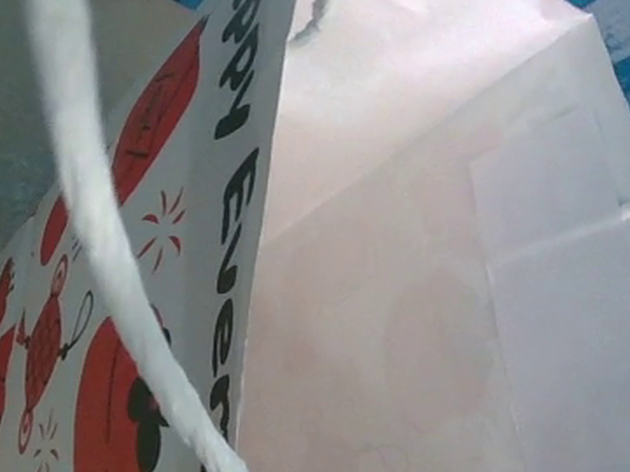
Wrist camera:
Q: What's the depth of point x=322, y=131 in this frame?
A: about 0.256 meters
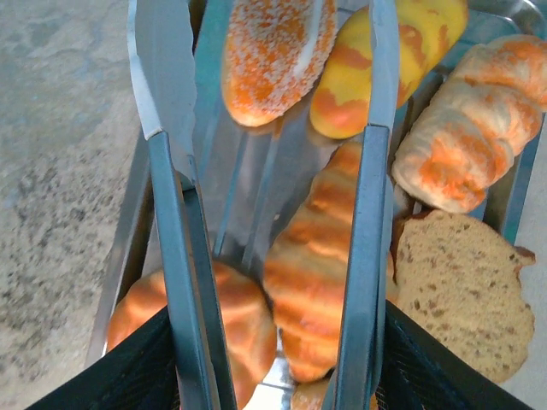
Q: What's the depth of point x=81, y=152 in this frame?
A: about 0.228 meters
